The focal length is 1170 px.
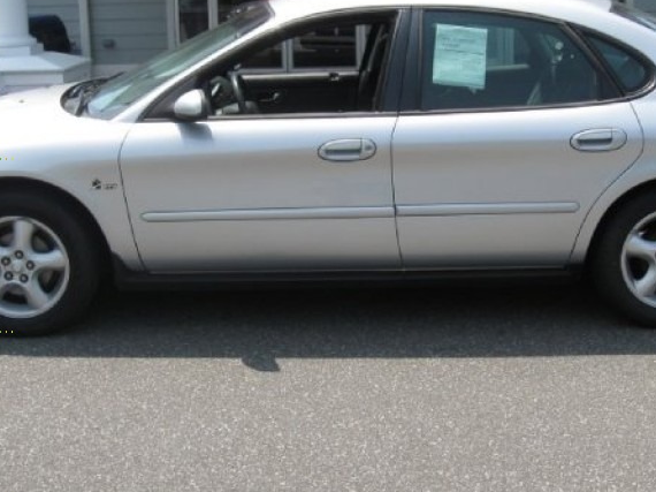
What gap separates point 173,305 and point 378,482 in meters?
2.23

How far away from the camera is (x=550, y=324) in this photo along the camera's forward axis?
5522 millimetres

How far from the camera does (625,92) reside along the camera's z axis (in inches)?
207

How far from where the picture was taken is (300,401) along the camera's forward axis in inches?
183

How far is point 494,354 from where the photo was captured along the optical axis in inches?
202

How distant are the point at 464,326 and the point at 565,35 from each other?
143 centimetres

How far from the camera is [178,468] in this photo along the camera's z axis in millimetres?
4066

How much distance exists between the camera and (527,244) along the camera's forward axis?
527 centimetres

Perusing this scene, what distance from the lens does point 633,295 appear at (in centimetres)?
530

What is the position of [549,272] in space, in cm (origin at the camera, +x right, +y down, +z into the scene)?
(101, 12, 534)

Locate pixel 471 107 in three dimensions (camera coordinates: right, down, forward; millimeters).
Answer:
(644, -620, 5237)

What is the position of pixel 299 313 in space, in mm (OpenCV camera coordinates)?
(-137, 330, 5735)

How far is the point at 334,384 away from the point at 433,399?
43 cm

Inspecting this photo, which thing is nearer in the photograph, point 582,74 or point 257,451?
point 257,451

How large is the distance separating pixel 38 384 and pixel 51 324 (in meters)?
0.53

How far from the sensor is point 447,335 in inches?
212

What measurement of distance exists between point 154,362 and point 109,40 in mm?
10211

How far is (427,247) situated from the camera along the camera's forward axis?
207 inches

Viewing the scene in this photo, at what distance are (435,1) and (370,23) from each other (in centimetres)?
32

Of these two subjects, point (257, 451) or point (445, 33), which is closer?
point (257, 451)
